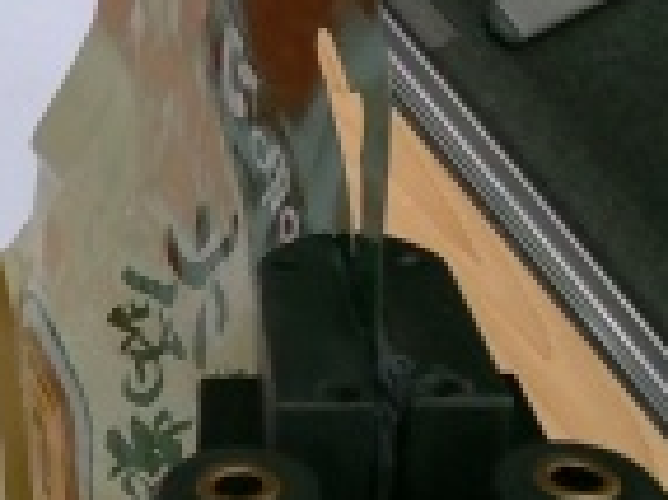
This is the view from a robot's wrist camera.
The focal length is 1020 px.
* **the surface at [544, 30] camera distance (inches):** 60
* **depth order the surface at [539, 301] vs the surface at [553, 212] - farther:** surface at [553, 212]
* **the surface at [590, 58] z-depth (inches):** 61
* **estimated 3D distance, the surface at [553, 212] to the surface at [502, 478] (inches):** 53
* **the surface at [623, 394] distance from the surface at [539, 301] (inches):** 2
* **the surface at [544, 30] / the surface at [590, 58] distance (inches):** 4
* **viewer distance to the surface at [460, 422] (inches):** 3
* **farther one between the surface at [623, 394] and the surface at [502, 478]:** surface at [623, 394]
